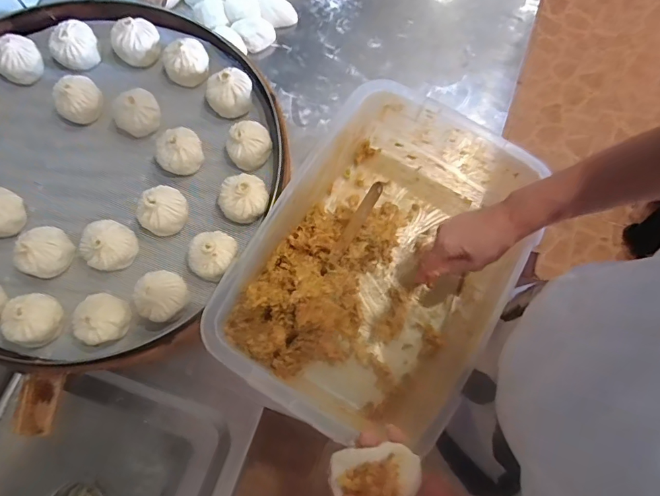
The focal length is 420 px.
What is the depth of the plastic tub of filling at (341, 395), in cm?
55.5
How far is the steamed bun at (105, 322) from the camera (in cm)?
50.6
